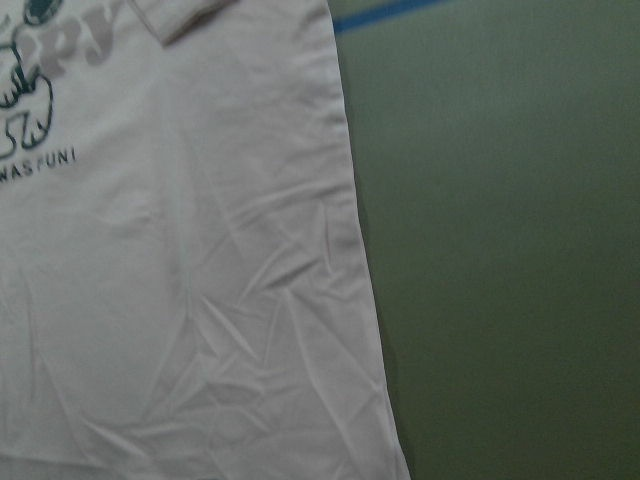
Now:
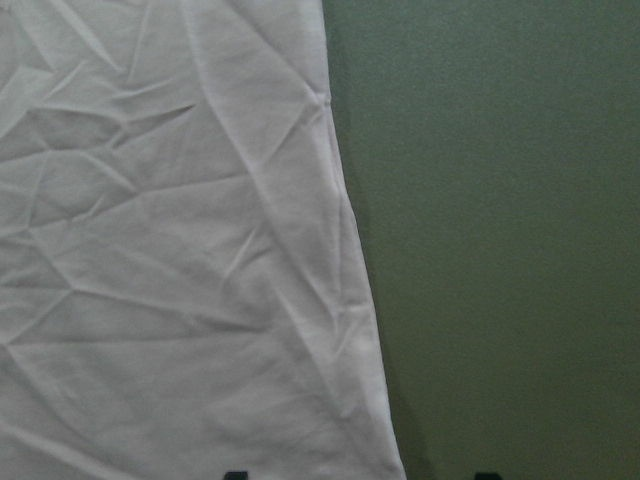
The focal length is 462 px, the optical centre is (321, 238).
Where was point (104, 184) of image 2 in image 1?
[252, 429]
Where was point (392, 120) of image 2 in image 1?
[424, 399]
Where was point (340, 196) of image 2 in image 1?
[394, 445]
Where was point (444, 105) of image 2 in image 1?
[456, 391]
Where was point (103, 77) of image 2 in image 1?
[248, 363]
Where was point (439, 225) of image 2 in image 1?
[457, 467]
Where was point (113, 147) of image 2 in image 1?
[256, 407]
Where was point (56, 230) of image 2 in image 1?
[225, 456]
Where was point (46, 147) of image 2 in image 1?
[217, 405]
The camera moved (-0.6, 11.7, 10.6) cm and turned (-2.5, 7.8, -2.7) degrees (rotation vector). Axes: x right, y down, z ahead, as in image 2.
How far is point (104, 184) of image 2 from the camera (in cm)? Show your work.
Same point in image 1: (252, 429)
Lens distortion: small
With the camera's turn undone = (252, 429) rotated by (2.5, -7.8, 2.7) degrees = (179, 406)
Disparity in y = 406 - 184 = 222 px
Pixels from centre = 406 - 238 = 168 px
Depth = (focal length × move down - pixels from centre × move ahead) / disparity = (462 × 11.7 - 168 × 10.6) / 222 = (5405.4 - 1780.8) / 222 = 3624.6 / 222 = 16.3 cm
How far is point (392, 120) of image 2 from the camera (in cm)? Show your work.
Same point in image 1: (424, 399)
Lens distortion: small
With the camera's turn undone = (424, 399) rotated by (2.5, -7.8, 2.7) degrees = (352, 377)
Disparity in y = 377 - 120 = 257 px
Pixels from centre = 377 - 238 = 139 px
Depth = (focal length × move down - pixels from centre × move ahead) / disparity = (462 × 11.7 - 139 × 10.6) / 257 = (5405.4 - 1473.4) / 257 = 3932 / 257 = 15.3 cm
